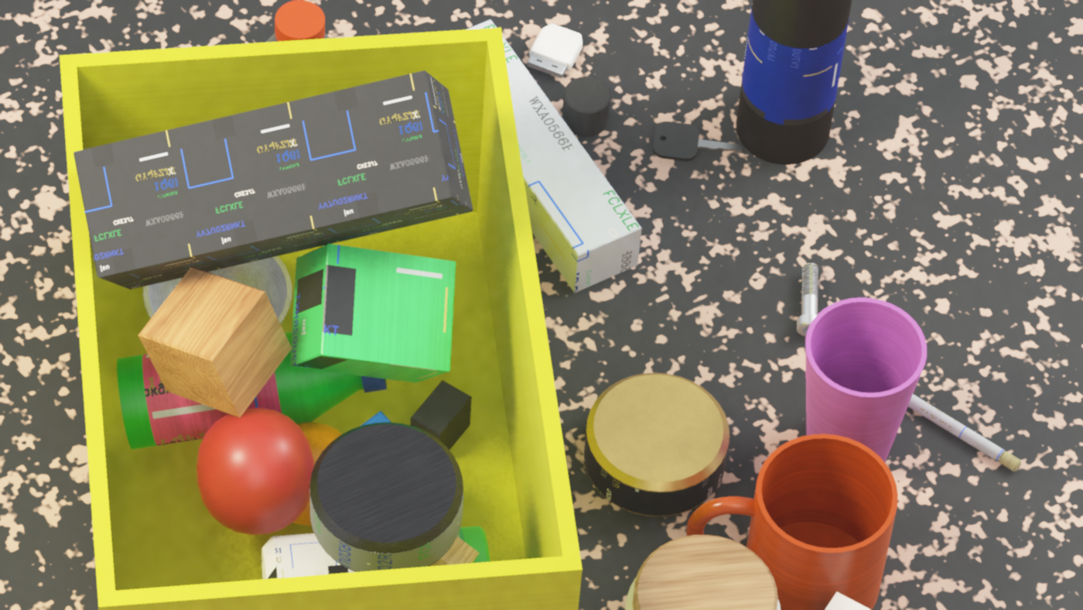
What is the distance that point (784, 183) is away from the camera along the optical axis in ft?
8.728

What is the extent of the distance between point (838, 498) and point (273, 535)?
332 millimetres

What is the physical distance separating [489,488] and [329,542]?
0.197 metres

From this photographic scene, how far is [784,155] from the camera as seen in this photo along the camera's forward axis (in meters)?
2.662

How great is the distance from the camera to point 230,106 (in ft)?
8.260

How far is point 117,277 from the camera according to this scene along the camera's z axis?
239.6 centimetres

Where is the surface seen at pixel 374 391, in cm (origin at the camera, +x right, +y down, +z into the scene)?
(-9.8, 5.0, 247.2)

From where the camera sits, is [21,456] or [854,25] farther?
[854,25]

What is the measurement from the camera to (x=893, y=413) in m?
2.471

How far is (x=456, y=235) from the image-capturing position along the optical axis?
8.597 feet

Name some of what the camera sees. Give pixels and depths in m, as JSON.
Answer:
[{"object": "block", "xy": [215, 341], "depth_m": 2.368}, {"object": "cup", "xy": [862, 371], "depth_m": 2.528}]

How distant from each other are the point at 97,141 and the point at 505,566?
1.386ft

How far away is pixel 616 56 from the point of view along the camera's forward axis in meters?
2.714

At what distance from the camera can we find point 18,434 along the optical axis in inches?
99.28

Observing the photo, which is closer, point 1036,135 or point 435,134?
point 435,134

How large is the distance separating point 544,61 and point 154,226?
15.93 inches

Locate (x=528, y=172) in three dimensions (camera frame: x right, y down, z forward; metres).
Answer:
(-0.008, -0.082, 2.606)

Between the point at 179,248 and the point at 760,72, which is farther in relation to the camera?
the point at 760,72
